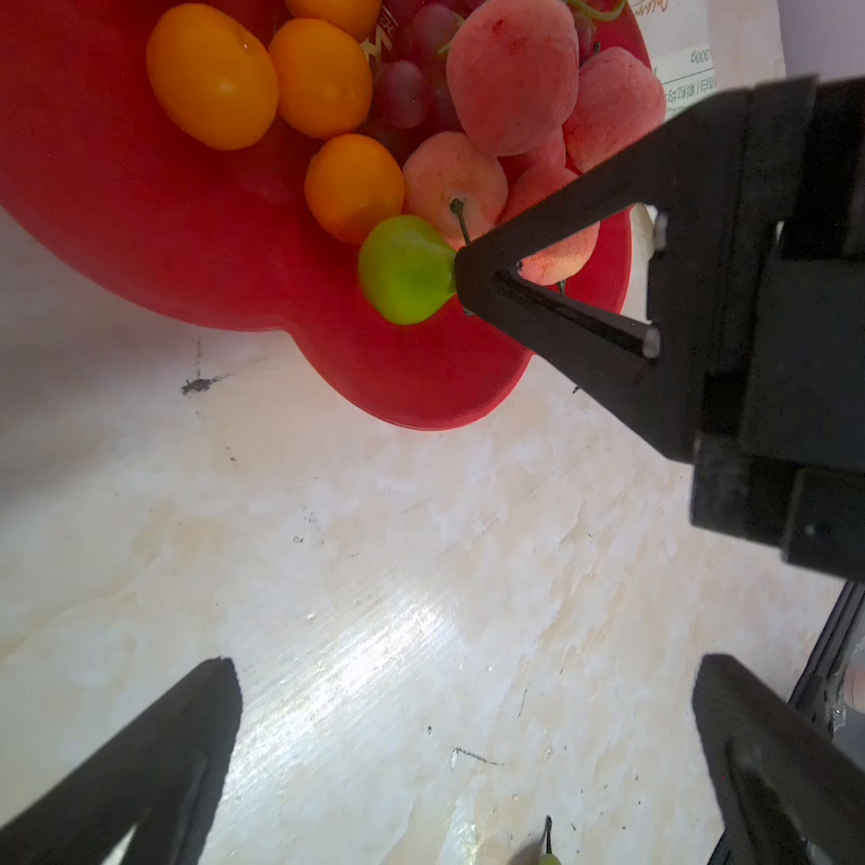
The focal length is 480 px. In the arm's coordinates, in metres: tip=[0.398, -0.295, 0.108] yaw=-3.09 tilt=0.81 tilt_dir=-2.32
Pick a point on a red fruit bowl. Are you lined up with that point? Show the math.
Red fruit bowl: pixel (78, 164)
Going straight down, the gripper lands at: (293, 583)
Offset right in the picture ≈ -0.063 m
Offset up in the picture ≈ 0.100 m
Picture right, in the arm's axes = (cos(yaw), sin(yaw)) = (cos(-3.09), sin(-3.09)) = (-0.999, -0.052)
Picture up, in the arm's axes = (-sin(yaw), cos(yaw)) = (0.052, -0.999)
Move = offset right × picture right + offset up × picture up = -0.063 × (-0.999, -0.052) + 0.100 × (0.052, -0.999) = (0.068, -0.097) m
Target = tip + move = (0.398, -0.295) + (0.068, -0.097) = (0.466, -0.392) m
Length of the move = √(0.068² + (-0.097)²) = 0.118 m
Lined up (within 0.02 m)? 0.118 ≥ 0.02, so no
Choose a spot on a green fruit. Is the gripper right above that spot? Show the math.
Green fruit: pixel (404, 269)
Going straight down, the gripper lands at: (293, 583)
Offset right in the picture ≈ 0.011 m
Offset up in the picture ≈ 0.092 m
Picture right, in the arm's axes = (cos(yaw), sin(yaw)) = (cos(-3.09), sin(-3.09)) = (-0.999, -0.052)
Picture up, in the arm's axes = (-sin(yaw), cos(yaw)) = (0.052, -0.999)
Move = offset right × picture right + offset up × picture up = 0.011 × (-0.999, -0.052) + 0.092 × (0.052, -0.999) = (-0.006, -0.092) m
Target = tip + move = (0.398, -0.295) + (-0.006, -0.092) = (0.392, -0.387) m
Length of the move = √((-0.006)² + (-0.092)²) = 0.092 m
Lined up (within 0.02 m)? 0.092 ≥ 0.02, so no
